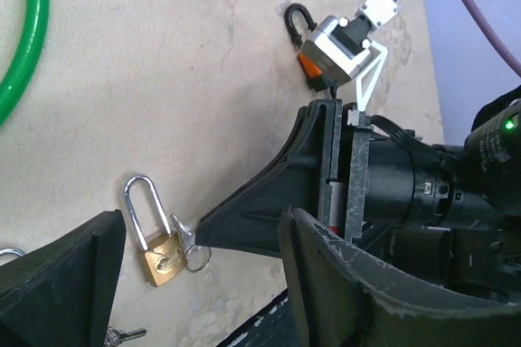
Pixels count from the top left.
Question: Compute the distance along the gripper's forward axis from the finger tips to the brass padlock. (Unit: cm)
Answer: 4.4

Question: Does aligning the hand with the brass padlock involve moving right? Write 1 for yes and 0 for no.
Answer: 0

